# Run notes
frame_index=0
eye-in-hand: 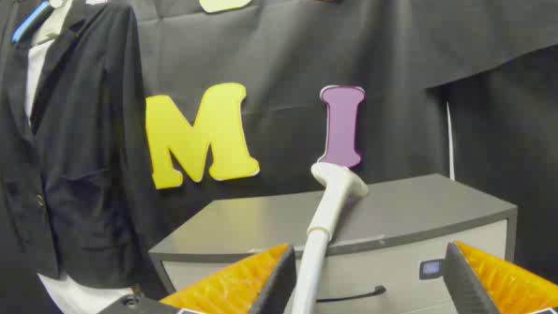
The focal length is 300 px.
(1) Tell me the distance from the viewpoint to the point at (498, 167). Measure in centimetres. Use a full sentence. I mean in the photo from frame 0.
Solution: The estimated depth of the point at (498, 167) from the camera is 61.6 cm.
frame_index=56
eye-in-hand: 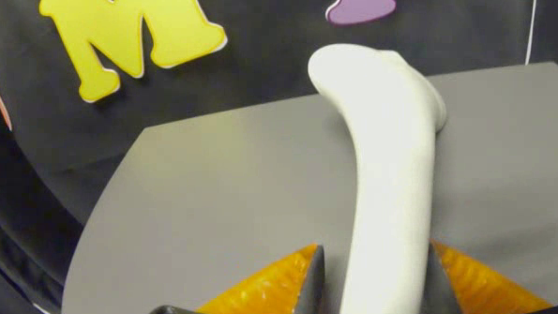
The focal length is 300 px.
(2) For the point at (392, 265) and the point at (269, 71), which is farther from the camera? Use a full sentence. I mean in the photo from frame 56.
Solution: Depth comparison of the point at (392, 265) and the point at (269, 71): the farther is the point at (269, 71).
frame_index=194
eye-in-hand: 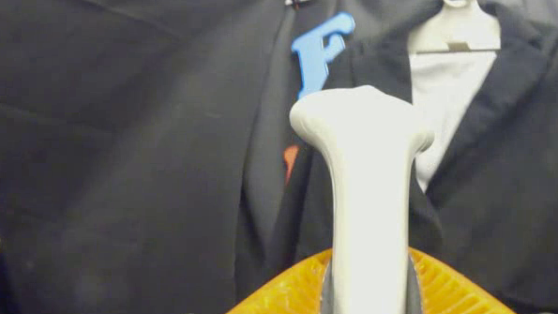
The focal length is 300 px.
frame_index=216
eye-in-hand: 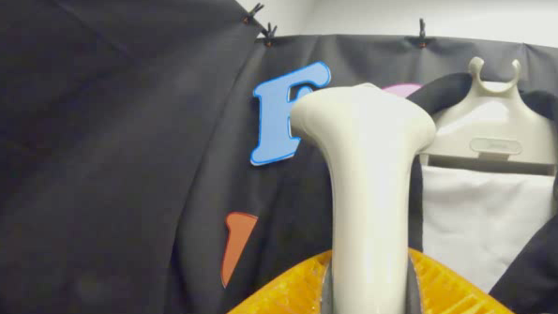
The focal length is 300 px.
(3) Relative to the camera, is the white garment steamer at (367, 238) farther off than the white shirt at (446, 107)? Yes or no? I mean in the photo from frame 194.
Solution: No
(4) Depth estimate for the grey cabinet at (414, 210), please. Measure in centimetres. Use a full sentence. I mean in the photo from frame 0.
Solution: The estimated depth of the grey cabinet at (414, 210) from the camera is 44.7 cm.
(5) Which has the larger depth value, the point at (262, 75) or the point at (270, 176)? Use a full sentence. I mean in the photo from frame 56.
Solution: Comparing how far the point at (262, 75) and the point at (270, 176) are from the camera, the farther is the point at (262, 75).
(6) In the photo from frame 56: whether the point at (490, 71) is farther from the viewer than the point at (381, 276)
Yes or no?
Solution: Yes
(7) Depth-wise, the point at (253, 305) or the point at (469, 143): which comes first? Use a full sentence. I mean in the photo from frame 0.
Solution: When the point at (253, 305) and the point at (469, 143) are compared by distance to the camera, the closer is the point at (253, 305).
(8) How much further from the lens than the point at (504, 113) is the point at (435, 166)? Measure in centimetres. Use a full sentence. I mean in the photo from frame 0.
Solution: The extra depth of the point at (435, 166) over the point at (504, 113) is 34.5 cm.
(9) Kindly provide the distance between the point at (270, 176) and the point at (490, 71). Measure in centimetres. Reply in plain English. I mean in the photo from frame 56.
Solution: Straight-line distance, the point at (270, 176) to the point at (490, 71): 26.7 cm.
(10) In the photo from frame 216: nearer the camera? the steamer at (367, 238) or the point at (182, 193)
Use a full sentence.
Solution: Of the two, the steamer at (367, 238) and the point at (182, 193), the one nearest the camera is the steamer at (367, 238).
